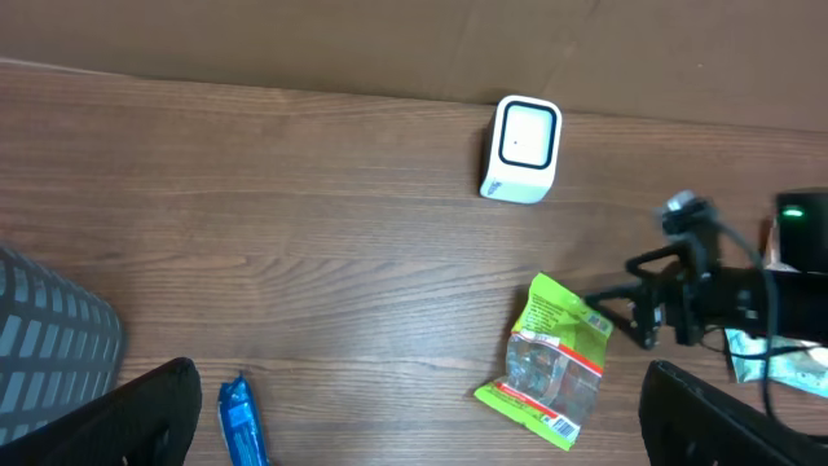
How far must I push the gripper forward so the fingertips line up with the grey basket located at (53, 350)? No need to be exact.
About 0.18 meters.
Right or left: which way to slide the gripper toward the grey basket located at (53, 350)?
Left, that's it.
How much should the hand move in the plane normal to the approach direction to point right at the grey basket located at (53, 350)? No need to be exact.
Move the gripper 0.28 meters to the left and 0.15 meters down.
